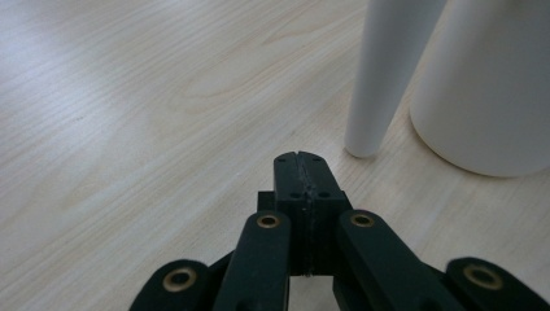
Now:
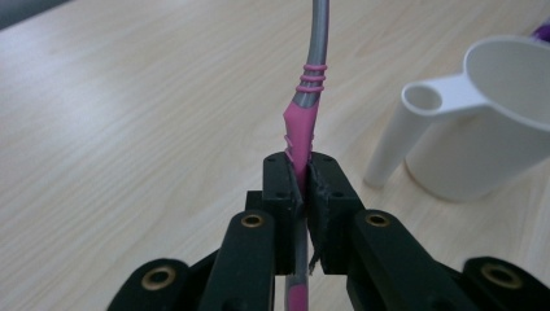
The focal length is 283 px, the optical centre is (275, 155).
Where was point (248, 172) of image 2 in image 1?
[167, 144]
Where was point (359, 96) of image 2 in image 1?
[342, 40]
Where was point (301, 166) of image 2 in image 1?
moved
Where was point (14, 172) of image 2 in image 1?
out of view
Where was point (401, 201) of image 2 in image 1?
[406, 179]
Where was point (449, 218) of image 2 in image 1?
[490, 204]
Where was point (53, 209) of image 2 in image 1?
out of view
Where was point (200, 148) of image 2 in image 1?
[105, 113]
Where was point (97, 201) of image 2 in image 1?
out of view
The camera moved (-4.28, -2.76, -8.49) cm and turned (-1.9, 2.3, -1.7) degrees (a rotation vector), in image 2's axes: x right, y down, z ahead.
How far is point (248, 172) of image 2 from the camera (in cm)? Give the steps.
Match in image 1: (167, 144)
Lens distortion: small
Without the rotation = (167, 144) rotated by (1.9, -2.3, 1.7) degrees = (154, 131)
Parallax in x = 154 − 248 = -94 px
Pixels from centre = 154 − 275 = -121 px
Depth = (focal length × move right − pixels from centre × move ahead) / parallax = (283 × (-4.28) − (-121) × (-8.49)) / (-94) = (-1211.24 − 1027.29) / (-94) = -2238.53 / (-94) = 23.8 cm
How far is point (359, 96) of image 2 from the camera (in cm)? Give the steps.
Match in image 1: (342, 40)
Lens distortion: small
Without the rotation = (342, 40) rotated by (1.9, -2.3, 1.7) degrees = (334, 32)
Parallax in y = 32 − 96 = -64 px
Pixels from centre = 32 − 155 = -123 px
Depth = (focal length × move down − pixels from centre × move ahead) / parallax = (283 × (-2.76) − (-123) × (-8.49)) / (-64) = (-781.08 − 1044.27) / (-64) = -1825.35 / (-64) = 28.5 cm
